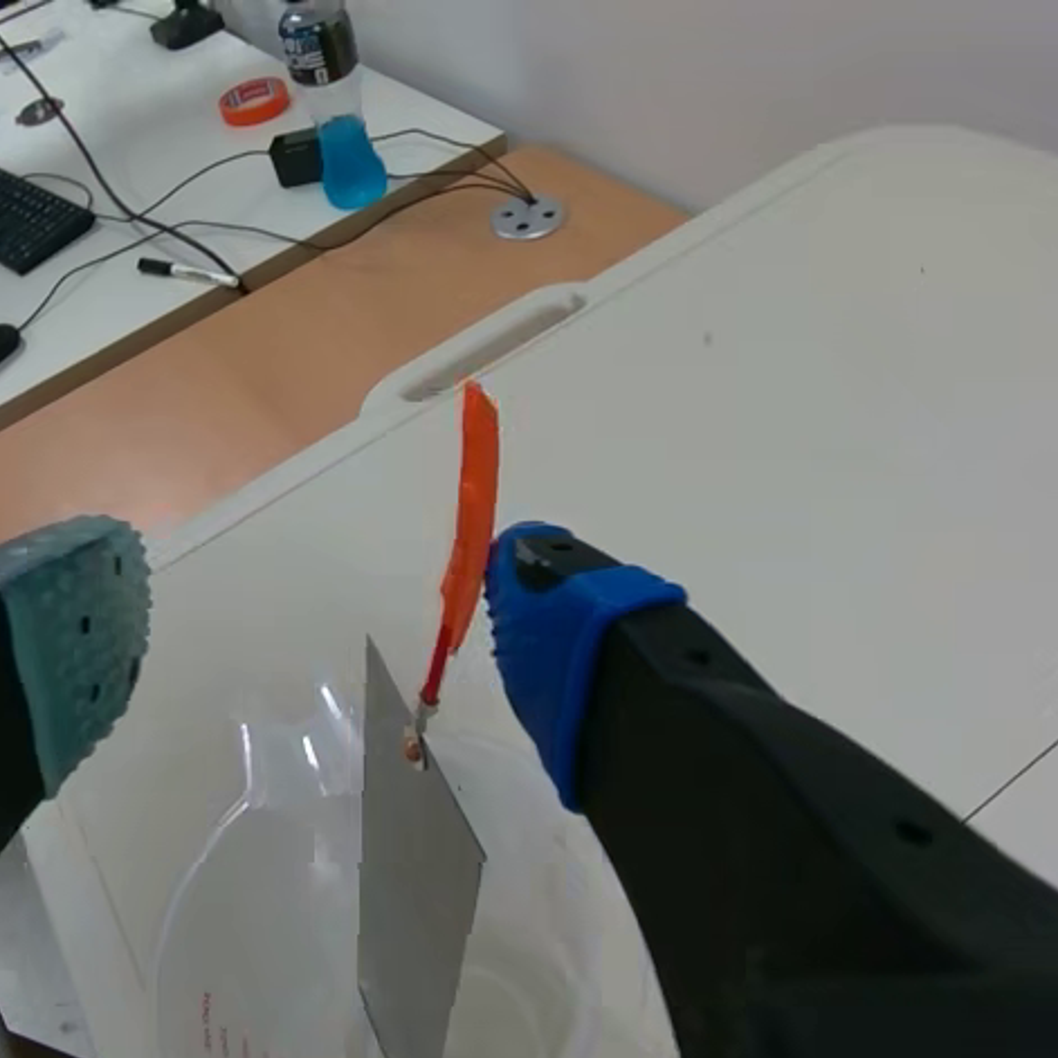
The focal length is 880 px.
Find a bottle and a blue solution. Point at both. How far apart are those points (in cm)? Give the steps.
Bottle: at (320, 39), depth ≈ 80.2 cm
Blue solution: at (353, 174), depth ≈ 92.1 cm
Gap across the image ≈ 8.1 cm
Depth gap = 92.1 − 80.2 = 11.9 cm
Straight-line distance = √(gap across the image² + depth gap²) = √(8.1² + 11.9²) = 14.4 cm
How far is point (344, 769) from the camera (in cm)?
29.7
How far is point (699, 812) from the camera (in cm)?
9.1
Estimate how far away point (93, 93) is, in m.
1.30
